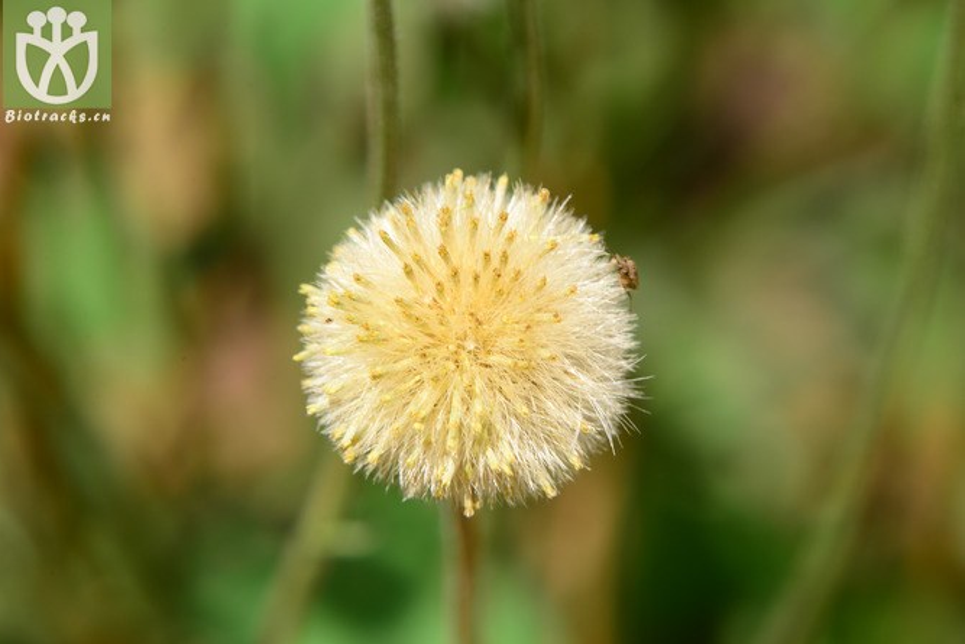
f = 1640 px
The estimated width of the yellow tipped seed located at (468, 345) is 0.019 m.
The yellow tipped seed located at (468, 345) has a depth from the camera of 0.093 m.
